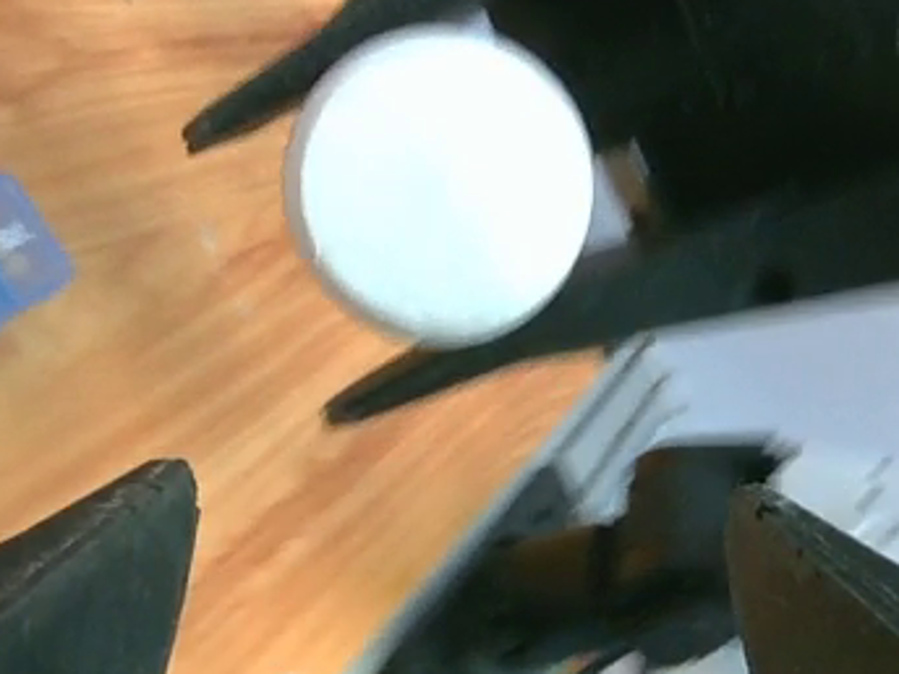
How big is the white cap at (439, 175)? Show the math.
Actual size: about 4.3 cm
Edge pixels: (439, 27), (439, 343)
Apparent size = 343 - 27 = 316 px
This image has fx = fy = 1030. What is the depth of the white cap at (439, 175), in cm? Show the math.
Distance = focal length * actual size / apparent size = 1030 * 4.3 / 316 = 14.0 cm
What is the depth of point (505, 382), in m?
0.577
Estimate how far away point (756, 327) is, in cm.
73.6
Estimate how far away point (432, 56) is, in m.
0.136
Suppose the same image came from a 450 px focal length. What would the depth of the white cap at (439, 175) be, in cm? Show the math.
Distance = focal length * actual size / apparent size = 450 * 4.3 / 316 = 6.1 cm
